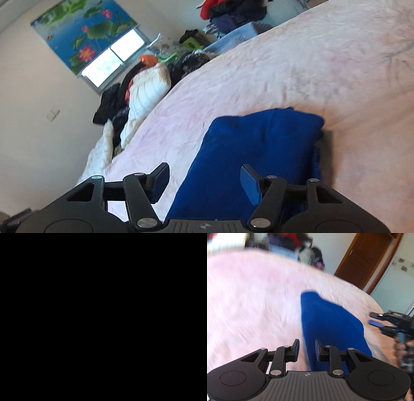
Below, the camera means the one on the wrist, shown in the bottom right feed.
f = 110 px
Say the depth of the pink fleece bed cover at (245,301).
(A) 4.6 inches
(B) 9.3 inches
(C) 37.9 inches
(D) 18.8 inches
(B)

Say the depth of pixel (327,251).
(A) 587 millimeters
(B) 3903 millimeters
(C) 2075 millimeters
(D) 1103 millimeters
(C)

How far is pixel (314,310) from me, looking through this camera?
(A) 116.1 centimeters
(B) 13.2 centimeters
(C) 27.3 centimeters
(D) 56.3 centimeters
(C)

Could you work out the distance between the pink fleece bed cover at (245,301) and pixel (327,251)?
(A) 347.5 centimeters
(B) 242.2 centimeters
(B)

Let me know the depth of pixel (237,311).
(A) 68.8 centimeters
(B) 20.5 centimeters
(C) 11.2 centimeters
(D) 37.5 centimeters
(B)

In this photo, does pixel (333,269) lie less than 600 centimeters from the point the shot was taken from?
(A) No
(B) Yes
(B)

